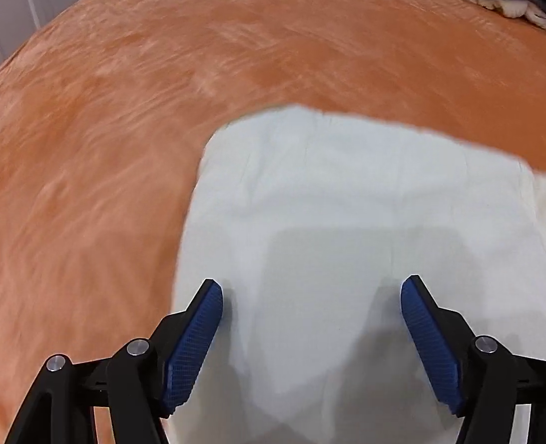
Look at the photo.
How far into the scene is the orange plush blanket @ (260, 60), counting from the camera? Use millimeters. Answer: 347 mm
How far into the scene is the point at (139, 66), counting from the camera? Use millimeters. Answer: 350 mm
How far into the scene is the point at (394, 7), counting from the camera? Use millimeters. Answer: 496 mm
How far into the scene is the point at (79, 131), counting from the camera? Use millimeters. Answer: 284 mm
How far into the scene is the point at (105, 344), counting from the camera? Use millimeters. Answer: 175 mm
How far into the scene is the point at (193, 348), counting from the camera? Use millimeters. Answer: 89 mm
